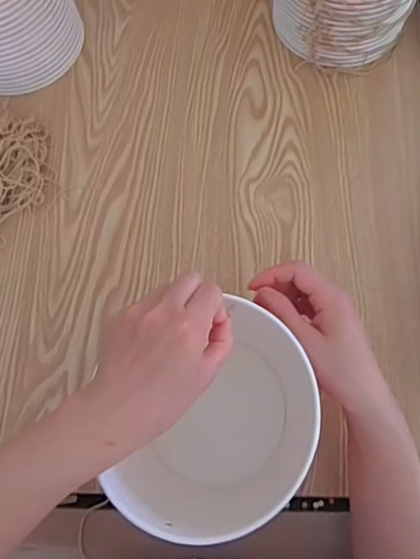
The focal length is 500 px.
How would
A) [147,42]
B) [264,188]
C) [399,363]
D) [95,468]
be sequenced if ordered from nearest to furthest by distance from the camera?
1. [95,468]
2. [399,363]
3. [264,188]
4. [147,42]

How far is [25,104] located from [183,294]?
38.8cm

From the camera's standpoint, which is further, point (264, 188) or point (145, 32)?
point (145, 32)

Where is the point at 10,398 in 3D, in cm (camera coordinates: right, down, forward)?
(-19.2, 11.2, 51.1)

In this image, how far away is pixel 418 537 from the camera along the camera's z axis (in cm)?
36.3

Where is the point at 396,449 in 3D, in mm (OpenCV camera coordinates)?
(136, 121, 367)

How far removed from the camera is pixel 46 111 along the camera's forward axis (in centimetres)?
58.3

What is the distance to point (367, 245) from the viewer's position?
20.33 inches

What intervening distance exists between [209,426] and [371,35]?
456 mm

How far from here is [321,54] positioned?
0.553 m

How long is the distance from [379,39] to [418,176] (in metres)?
0.169

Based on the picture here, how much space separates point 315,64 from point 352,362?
0.380 m

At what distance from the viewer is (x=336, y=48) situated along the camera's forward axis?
54.2 cm

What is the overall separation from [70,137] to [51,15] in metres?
0.137

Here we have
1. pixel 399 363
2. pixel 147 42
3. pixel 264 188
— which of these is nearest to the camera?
pixel 399 363

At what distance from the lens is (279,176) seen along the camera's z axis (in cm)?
54.5

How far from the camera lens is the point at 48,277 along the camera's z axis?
0.536m

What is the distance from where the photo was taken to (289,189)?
0.540 meters

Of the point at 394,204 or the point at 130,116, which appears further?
the point at 130,116

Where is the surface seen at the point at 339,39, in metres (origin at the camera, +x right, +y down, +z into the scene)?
(0.146, -0.272, 0.524)

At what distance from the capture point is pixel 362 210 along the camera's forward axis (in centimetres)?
52.7

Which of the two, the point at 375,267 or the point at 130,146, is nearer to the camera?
the point at 375,267

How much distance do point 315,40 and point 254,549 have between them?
1.729 feet
